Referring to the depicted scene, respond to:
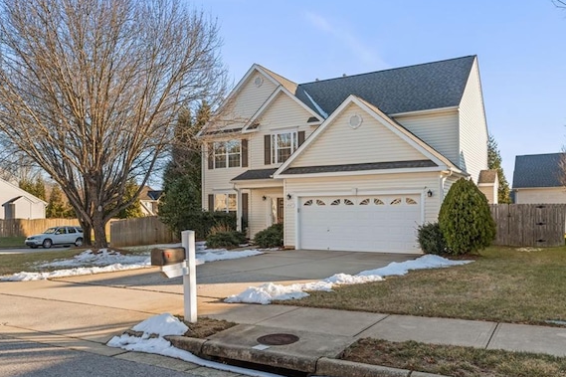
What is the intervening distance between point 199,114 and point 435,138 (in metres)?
10.0

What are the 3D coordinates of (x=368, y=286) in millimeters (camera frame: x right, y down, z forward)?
(1797, 2068, 9330)

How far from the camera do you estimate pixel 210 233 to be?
22.3 m

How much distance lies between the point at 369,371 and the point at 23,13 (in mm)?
14874

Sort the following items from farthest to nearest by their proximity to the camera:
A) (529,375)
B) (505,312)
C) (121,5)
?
(121,5) → (505,312) → (529,375)

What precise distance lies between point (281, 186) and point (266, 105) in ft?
14.4

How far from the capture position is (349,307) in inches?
293

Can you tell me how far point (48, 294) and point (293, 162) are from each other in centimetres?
1083

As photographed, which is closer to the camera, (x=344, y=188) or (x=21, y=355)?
(x=21, y=355)

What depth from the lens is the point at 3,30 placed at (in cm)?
1397

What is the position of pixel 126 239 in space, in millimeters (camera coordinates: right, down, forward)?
(-10292, 3339, 29406)

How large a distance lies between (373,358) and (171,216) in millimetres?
22835

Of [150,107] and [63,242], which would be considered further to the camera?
[63,242]

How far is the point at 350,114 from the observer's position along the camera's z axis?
678 inches

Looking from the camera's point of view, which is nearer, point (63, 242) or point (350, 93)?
point (350, 93)

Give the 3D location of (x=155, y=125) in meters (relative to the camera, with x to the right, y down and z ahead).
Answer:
(-4.74, -2.33, 16.57)

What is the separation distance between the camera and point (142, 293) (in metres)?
9.56

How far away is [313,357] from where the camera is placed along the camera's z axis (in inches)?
196

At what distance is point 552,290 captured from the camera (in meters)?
8.40

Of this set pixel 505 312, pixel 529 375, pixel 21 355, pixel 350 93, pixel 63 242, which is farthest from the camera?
pixel 63 242

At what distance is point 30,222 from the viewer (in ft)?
126

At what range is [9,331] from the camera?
697 cm

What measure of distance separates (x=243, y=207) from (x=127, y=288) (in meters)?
12.9
